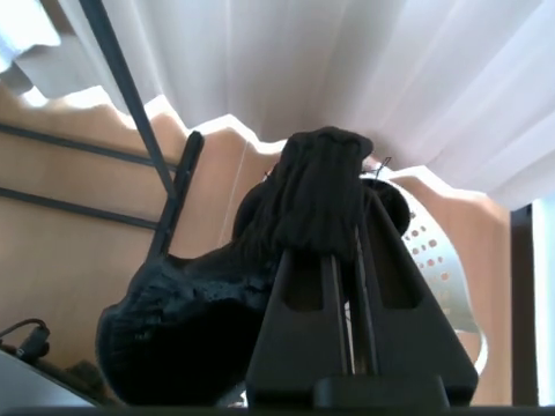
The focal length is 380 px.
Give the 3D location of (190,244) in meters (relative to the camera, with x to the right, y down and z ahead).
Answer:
(-0.215, 0.090, 0.967)

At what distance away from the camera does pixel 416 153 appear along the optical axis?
38.28 inches

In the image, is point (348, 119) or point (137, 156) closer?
point (348, 119)

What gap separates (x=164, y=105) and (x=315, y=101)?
451 millimetres

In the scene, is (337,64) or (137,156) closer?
(337,64)

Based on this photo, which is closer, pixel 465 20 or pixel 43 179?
pixel 465 20

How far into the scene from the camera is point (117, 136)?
1050mm

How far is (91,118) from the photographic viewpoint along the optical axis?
1059 millimetres

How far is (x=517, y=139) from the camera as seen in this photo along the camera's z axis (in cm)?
79.7

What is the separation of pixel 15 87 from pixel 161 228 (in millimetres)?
542

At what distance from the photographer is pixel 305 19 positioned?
0.630 m

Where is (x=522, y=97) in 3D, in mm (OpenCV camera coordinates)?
(469, -212, 682)

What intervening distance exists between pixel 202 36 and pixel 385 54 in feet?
1.183

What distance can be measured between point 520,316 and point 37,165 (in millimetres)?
1312

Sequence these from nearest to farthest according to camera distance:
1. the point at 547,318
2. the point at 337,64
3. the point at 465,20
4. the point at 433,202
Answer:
the point at 465,20 → the point at 337,64 → the point at 547,318 → the point at 433,202

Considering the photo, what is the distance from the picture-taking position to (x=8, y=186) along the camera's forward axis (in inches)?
38.23

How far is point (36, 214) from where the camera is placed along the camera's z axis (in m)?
0.957

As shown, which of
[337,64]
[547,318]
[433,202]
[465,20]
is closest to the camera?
[465,20]

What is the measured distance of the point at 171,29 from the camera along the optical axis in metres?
0.718

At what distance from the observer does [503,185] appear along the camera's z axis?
0.993 metres

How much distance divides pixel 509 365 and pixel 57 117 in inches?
53.84

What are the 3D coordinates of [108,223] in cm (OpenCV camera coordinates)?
(-41.3, 3.8, 96.5)

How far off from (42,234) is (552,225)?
1.284 m
